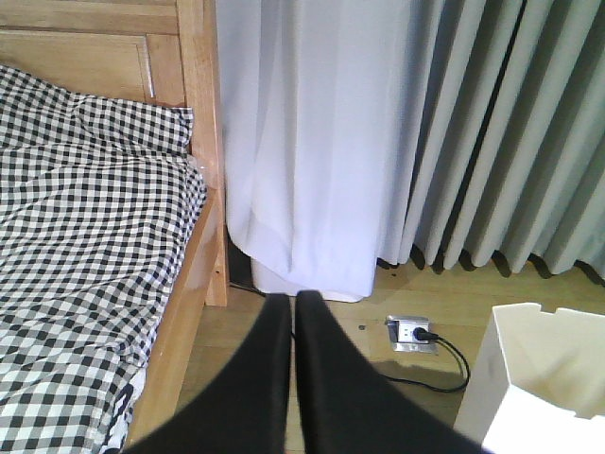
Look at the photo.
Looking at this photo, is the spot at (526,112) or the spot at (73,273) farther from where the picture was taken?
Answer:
spot at (526,112)
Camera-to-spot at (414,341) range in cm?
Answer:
127.1
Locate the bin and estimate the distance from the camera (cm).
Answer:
(539,378), 82.7cm
